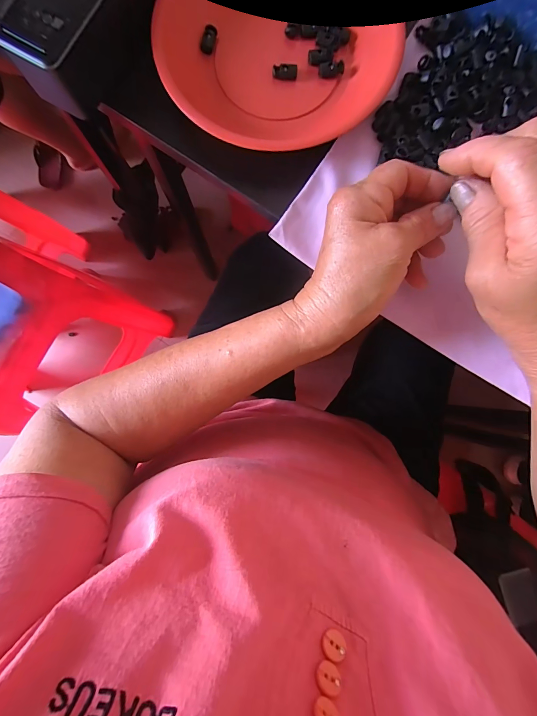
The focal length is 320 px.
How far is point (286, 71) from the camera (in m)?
0.264
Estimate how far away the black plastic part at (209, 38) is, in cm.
27.3
